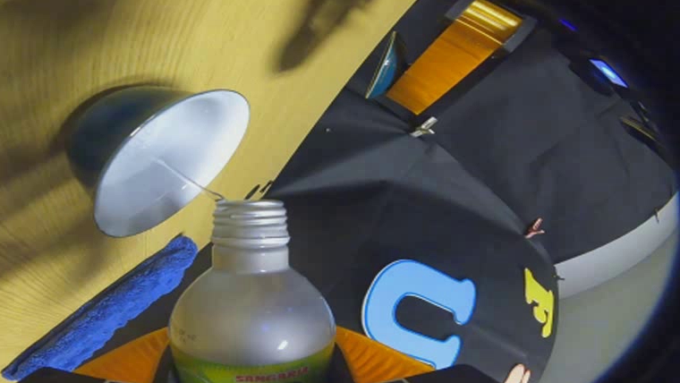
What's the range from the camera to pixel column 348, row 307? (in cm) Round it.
51 cm
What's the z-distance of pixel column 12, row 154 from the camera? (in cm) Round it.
6 cm
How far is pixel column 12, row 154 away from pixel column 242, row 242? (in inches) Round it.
5 in
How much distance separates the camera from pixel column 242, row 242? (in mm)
93 mm
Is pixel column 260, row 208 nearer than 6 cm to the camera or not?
no
